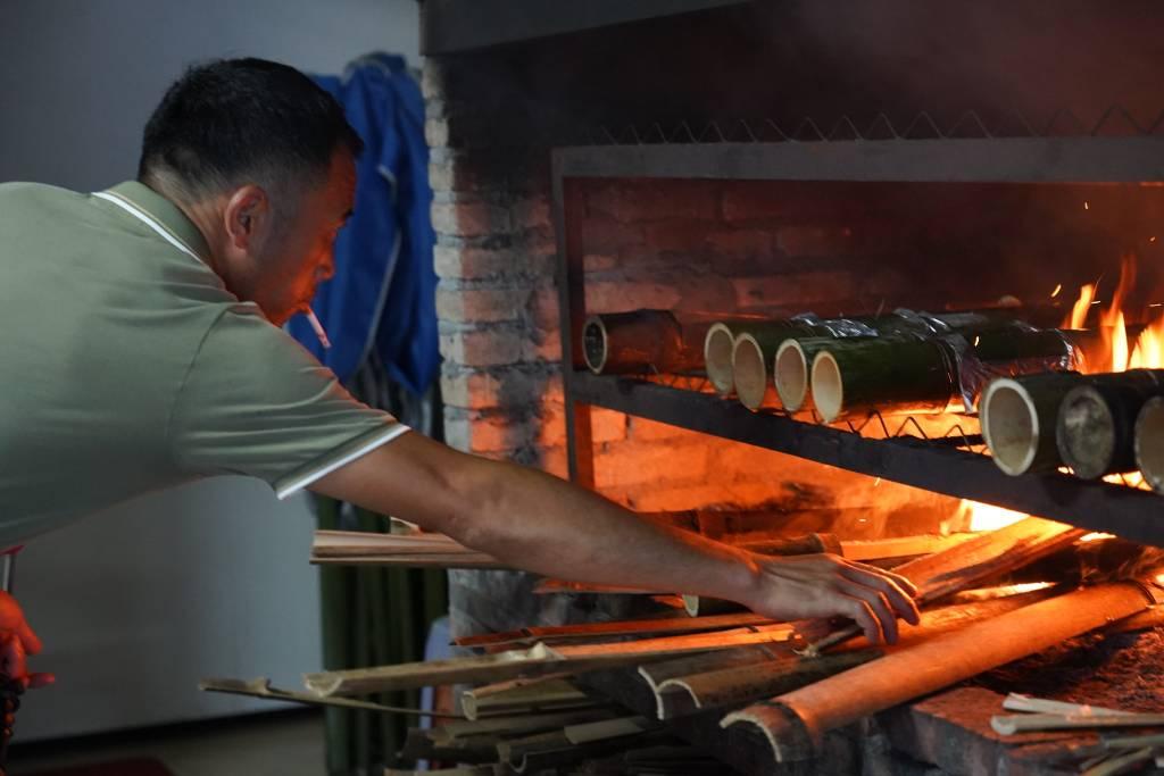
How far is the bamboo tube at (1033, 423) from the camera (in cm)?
191.0
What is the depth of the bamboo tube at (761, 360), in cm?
243.8
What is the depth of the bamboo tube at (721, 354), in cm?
255.5
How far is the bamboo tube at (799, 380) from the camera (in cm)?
232.0
